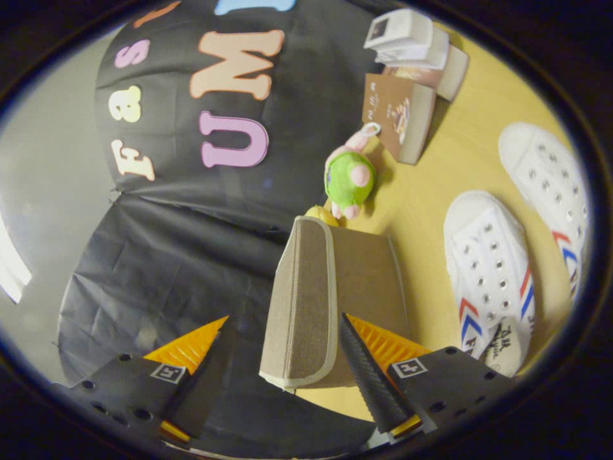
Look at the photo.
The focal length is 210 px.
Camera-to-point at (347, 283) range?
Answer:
240 millimetres
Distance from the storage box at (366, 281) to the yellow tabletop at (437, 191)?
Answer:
181 millimetres
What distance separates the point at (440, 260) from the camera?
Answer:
233 millimetres
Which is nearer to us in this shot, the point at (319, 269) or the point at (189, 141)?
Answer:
The point at (319, 269)
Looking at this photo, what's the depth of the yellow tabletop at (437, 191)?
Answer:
261 millimetres
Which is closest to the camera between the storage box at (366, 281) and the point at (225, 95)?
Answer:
The storage box at (366, 281)
